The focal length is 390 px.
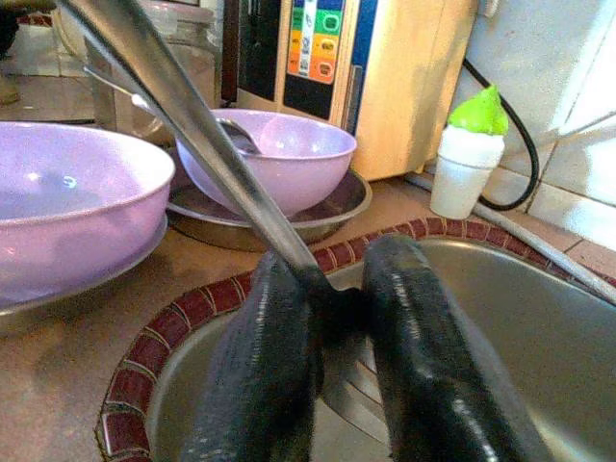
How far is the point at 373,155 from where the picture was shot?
0.345 metres

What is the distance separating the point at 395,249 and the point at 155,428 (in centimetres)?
13.0

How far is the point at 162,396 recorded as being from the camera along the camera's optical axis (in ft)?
0.551

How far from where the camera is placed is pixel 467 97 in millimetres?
407

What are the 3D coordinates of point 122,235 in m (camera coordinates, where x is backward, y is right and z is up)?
(-0.171, -0.082, -0.004)

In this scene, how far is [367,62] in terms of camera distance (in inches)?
12.15

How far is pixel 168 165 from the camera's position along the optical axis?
215mm

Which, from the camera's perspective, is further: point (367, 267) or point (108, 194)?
point (108, 194)

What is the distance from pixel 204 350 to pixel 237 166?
0.557 feet

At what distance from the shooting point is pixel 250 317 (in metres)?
0.066

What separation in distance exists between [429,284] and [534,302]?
0.976 feet

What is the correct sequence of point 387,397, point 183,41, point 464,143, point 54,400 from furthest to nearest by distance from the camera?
point 183,41 → point 464,143 → point 54,400 → point 387,397

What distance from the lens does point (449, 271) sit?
34.0 centimetres

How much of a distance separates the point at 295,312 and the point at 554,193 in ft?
1.277

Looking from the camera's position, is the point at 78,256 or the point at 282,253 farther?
the point at 78,256

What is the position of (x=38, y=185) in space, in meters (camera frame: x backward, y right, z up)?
(-0.229, -0.159, 0.024)

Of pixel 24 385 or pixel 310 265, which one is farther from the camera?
pixel 24 385

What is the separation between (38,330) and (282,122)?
0.822ft

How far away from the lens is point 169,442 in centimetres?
15.4

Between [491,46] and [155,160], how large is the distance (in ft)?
1.140

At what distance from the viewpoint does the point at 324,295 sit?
7.7 cm

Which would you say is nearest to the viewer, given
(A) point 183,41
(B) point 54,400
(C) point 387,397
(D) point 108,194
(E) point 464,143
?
(C) point 387,397

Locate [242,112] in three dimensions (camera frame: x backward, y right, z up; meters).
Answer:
(-0.350, -0.059, 0.103)
